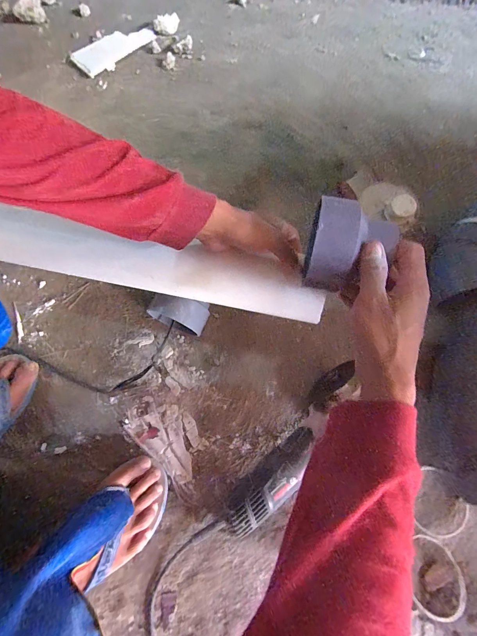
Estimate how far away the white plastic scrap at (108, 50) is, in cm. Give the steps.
Edges: (78, 68), (152, 31)
True size: about 22.0 cm
Apparent size = sqrt((152 - 78)^2 + (68 - 31)^2) = 83 px
Focal length: about 290 px
Distance = focal length * true size / apparent size = 290 * 22.0 / 83 = 76.9 cm
